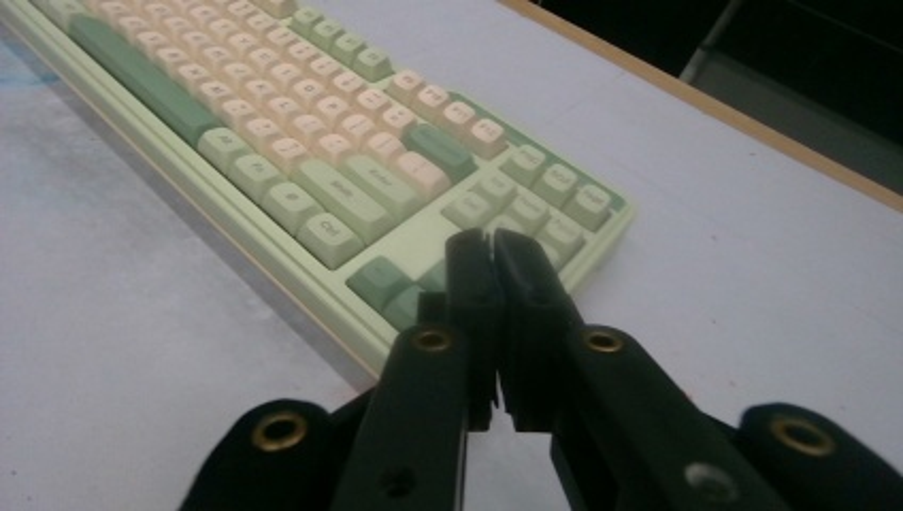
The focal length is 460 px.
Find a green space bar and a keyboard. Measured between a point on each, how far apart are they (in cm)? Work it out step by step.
Green space bar: at (186, 116), depth: about 21.4 cm
Keyboard: at (339, 162), depth: about 21.7 cm
Difference in the image plane: about 7.4 cm
Depth difference = 21.7 - 21.4 = 0.3 cm
Total distance = sqrt(difference in the image plane^2 + depth difference^2) = sqrt(7.4^2 + 0.3^2) = 7.4 cm
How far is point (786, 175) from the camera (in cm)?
36.4
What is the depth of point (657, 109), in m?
0.389
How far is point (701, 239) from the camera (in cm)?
28.6
